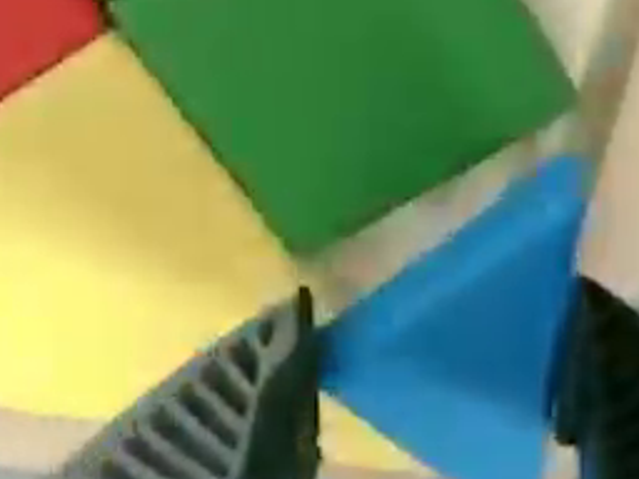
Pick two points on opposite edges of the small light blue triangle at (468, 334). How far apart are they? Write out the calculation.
Real size ~ 2.4 cm
Opposite edges: (340, 316), (565, 349)
Apparent size = sqrt((565 - 340)**2 + (349 - 316)**2) = 227 px
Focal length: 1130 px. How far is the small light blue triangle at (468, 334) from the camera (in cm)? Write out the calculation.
Depth = focal length * real size / apparent size = 1130 * 2.4 / 227 = 11.9 cm
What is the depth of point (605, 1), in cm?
11.4
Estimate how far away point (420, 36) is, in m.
0.105
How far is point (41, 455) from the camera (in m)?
0.138
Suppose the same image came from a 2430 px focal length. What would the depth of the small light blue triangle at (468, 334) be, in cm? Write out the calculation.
Depth = focal length * real size / apparent size = 2430 * 2.4 / 227 = 25.7 cm
